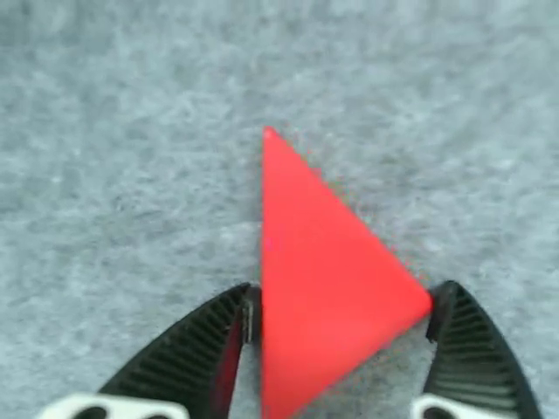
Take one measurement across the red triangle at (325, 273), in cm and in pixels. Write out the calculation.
Real size ≈ 3.9 cm
Endpoints: (262, 273), (408, 273)
Size in the image = 408 - 262 = 146 px
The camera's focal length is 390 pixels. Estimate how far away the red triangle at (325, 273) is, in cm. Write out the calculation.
Distance = focal length × real size / size in the image = 390 × 3.9 / 146 = 10.4 cm
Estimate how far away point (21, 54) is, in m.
0.093
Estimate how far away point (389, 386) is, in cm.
12.8
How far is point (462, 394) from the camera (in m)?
0.078
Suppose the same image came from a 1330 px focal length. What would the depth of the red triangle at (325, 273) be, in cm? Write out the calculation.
Distance = focal length × real size / size in the image = 1330 × 3.9 / 146 = 35.5 cm
